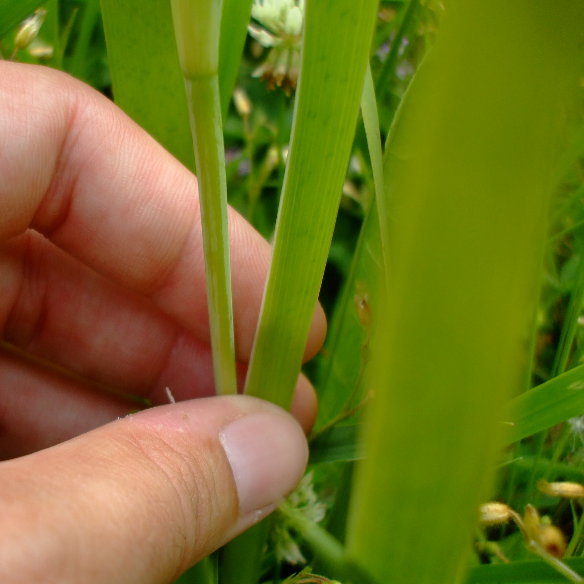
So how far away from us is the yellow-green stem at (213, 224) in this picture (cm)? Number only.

11.1

